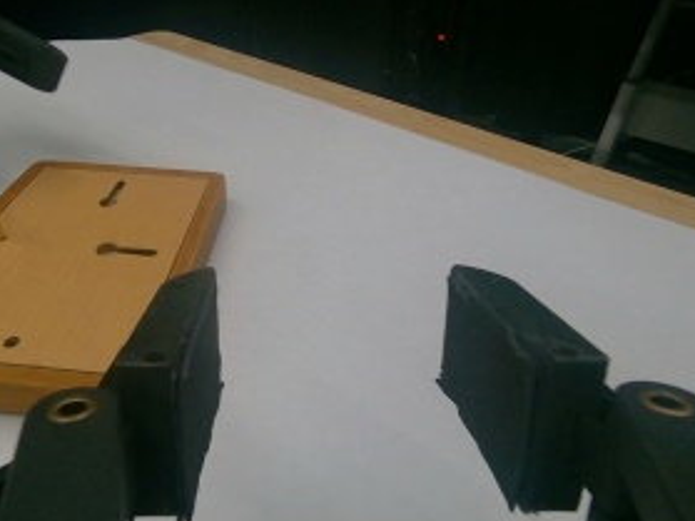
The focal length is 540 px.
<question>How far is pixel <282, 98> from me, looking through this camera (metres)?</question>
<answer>0.486 metres.</answer>
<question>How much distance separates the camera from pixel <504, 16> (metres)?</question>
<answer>1.893 metres.</answer>
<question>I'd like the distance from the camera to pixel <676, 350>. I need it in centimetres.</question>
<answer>27.6 centimetres.</answer>
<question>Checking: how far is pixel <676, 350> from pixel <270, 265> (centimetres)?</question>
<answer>20.3 centimetres.</answer>
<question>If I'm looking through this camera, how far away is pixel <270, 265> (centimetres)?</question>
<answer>29.1 centimetres.</answer>
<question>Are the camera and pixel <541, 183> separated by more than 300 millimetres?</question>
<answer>Yes.</answer>
